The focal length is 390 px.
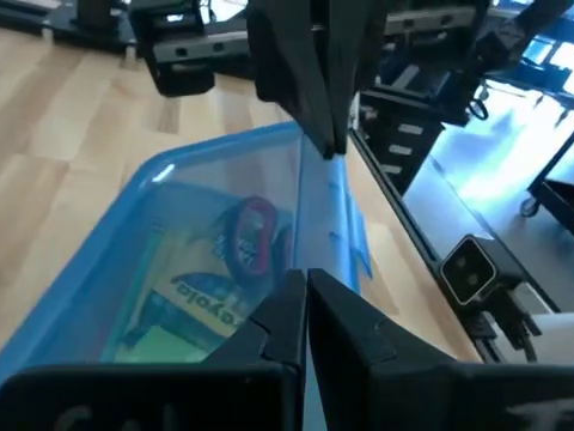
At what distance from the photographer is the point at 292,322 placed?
72 millimetres

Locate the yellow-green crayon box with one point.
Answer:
[196, 295]

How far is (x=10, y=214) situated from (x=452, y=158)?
335.7 cm

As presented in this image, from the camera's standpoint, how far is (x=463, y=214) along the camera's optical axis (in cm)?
251.7

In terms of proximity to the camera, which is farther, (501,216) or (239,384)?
(501,216)

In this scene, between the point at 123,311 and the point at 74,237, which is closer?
the point at 123,311

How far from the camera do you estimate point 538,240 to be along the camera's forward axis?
8.286 ft

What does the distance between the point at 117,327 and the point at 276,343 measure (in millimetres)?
179

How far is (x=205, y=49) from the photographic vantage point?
21.2 cm

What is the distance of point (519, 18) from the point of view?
2.157 ft

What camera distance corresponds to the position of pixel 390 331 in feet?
0.229

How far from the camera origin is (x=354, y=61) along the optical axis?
18.3 cm

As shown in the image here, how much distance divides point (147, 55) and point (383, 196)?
0.311 metres

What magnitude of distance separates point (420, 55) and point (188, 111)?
313 millimetres

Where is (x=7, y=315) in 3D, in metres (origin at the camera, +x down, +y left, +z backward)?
(0.056, 0.157, -0.208)

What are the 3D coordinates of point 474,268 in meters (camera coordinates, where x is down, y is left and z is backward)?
(0.042, -0.146, -0.309)

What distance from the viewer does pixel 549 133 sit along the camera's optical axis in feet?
12.157

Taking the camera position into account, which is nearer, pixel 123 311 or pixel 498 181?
pixel 123 311
